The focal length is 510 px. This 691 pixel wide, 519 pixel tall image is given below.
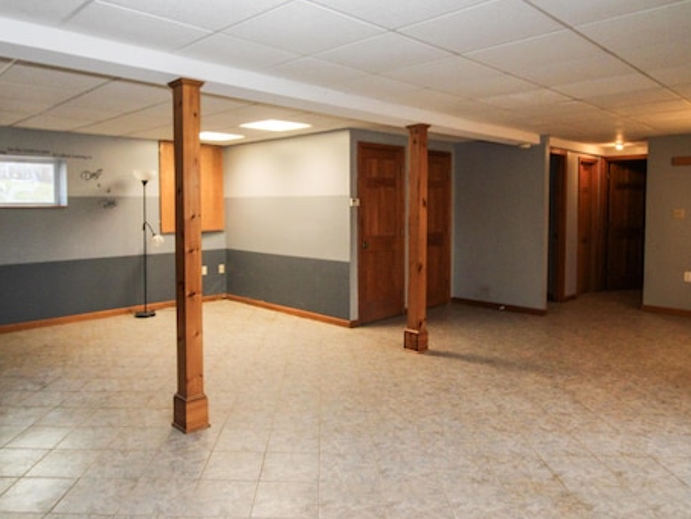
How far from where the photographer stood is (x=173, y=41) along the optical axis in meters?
2.81

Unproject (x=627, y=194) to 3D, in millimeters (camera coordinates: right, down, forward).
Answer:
(4965, -1161, 9283)

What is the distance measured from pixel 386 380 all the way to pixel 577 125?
390 cm

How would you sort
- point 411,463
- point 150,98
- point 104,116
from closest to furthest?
point 411,463, point 150,98, point 104,116

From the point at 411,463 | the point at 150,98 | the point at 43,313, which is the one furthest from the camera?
the point at 43,313

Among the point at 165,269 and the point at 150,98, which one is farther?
the point at 165,269

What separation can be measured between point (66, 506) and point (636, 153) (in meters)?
9.38

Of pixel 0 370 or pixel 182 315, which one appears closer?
pixel 182 315

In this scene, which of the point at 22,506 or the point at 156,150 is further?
the point at 156,150

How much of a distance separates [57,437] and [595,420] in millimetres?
3693

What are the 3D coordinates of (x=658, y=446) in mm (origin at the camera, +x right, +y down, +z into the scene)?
(1957, 1170, 3387)

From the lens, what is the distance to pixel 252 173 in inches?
289

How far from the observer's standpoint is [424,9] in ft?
7.91

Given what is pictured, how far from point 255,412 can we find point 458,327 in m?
3.32

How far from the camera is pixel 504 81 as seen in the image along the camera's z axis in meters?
3.83

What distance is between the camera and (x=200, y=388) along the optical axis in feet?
11.4

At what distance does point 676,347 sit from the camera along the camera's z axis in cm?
564

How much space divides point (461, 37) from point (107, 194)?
17.7 ft

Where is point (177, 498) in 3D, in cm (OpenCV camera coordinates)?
(-89, 125, 268)

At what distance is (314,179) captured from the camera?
6.48 m

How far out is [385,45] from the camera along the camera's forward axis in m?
2.92

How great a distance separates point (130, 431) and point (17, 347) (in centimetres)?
276

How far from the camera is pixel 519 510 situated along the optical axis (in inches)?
105
